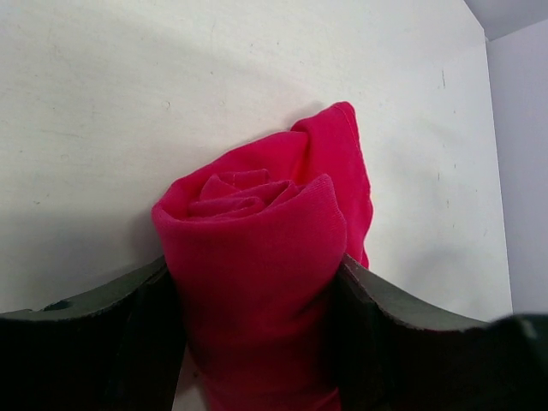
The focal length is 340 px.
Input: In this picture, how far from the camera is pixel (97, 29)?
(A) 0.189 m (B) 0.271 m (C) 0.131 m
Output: C
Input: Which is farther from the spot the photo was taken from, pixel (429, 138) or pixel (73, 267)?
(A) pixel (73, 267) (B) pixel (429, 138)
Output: B
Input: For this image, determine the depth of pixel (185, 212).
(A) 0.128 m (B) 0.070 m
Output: A
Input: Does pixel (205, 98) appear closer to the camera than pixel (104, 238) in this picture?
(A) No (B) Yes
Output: A
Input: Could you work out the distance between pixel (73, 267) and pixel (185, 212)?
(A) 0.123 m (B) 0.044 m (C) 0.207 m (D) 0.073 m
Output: B
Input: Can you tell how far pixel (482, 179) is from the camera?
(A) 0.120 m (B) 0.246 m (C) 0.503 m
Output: C
